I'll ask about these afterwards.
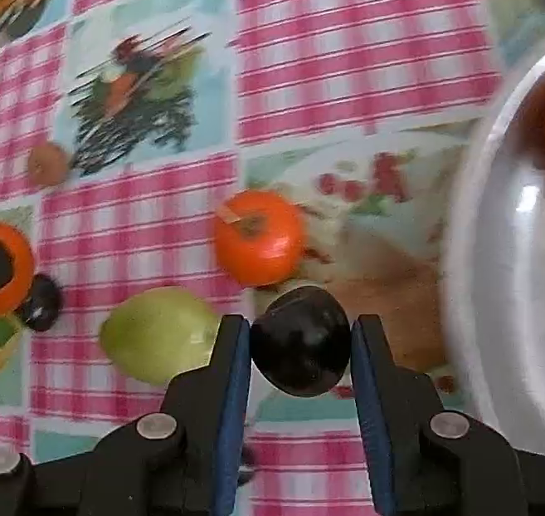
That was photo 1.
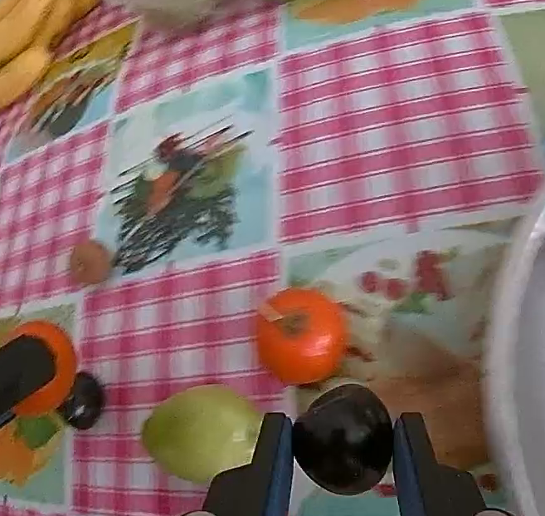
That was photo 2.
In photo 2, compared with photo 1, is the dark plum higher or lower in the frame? Lower
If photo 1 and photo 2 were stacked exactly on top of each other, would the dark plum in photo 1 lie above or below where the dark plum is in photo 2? Above
